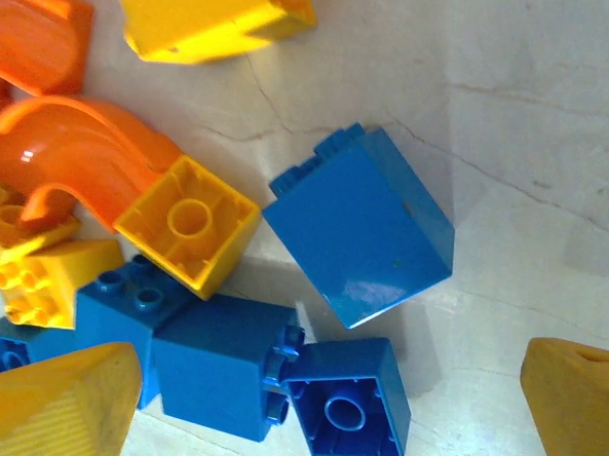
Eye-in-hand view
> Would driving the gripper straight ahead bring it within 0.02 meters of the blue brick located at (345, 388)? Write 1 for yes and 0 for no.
0
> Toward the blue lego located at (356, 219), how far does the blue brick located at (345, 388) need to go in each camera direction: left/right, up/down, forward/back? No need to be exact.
Right by 0.00 meters / up by 0.05 meters / back by 0.03 meters.
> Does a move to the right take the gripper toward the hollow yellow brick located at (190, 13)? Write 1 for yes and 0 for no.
0
